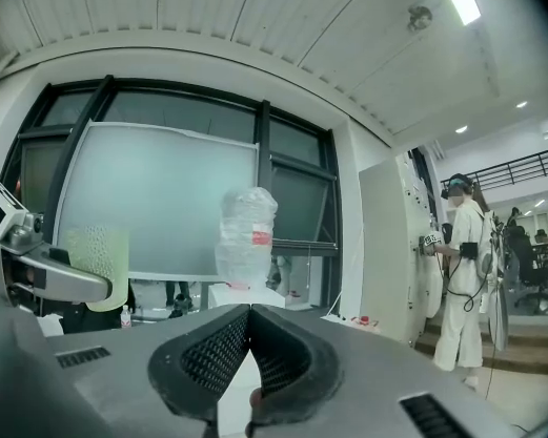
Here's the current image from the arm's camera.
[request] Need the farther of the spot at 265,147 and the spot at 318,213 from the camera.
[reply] The spot at 318,213
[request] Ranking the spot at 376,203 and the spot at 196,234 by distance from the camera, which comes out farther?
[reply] The spot at 376,203
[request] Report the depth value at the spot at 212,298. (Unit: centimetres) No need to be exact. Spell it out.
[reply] Sixty-two centimetres
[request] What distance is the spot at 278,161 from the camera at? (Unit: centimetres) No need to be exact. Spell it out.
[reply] One hundred forty-five centimetres
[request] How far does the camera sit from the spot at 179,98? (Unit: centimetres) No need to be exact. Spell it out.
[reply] One hundred twenty-five centimetres
